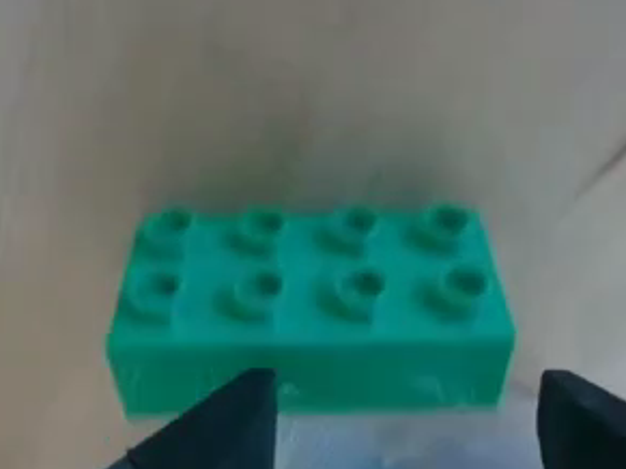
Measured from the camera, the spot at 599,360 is 17.3 cm away.
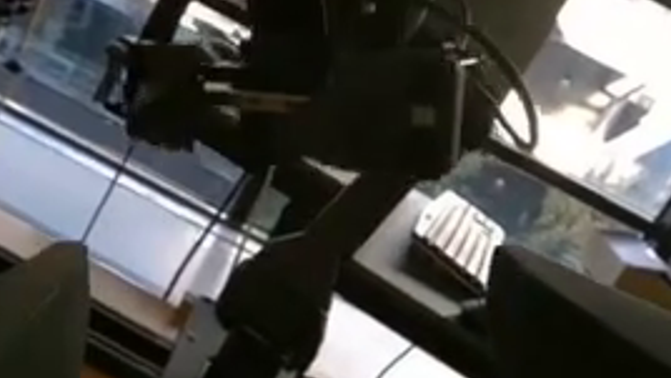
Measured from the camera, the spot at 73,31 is 330.2 cm away.
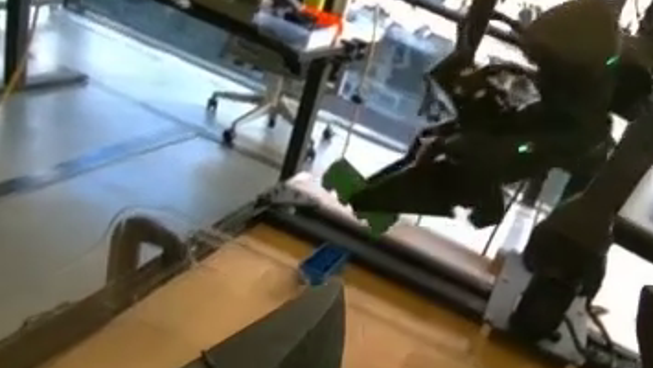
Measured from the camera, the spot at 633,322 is 75.9 cm away.
